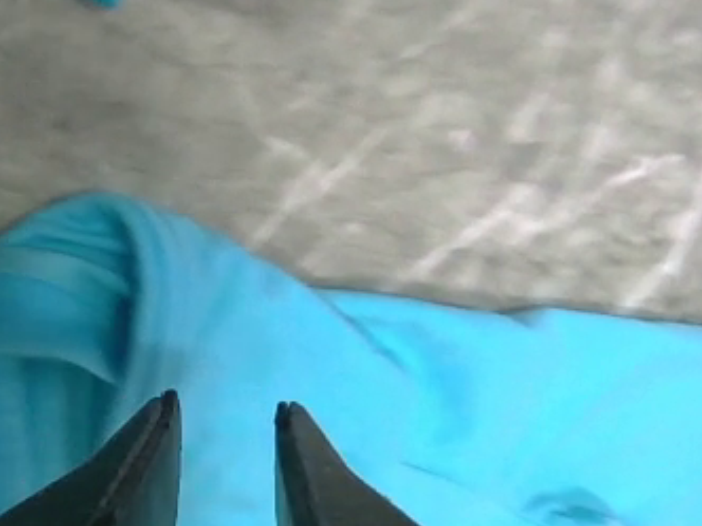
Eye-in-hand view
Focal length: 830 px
the surface at 163,370 distance to camera: 19.5 cm
the surface at 462,298 to the surface at 457,136 straight line: 5.5 cm
the surface at 239,151 depth: 21.3 cm
camera depth of the surface at 451,208: 26.8 cm
the surface at 700,91 camera range: 34.3 cm
the surface at 415,345 distance from viewpoint: 26.0 cm
distance camera to the surface at 457,136: 26.3 cm
distance camera to the surface at 462,298: 28.3 cm
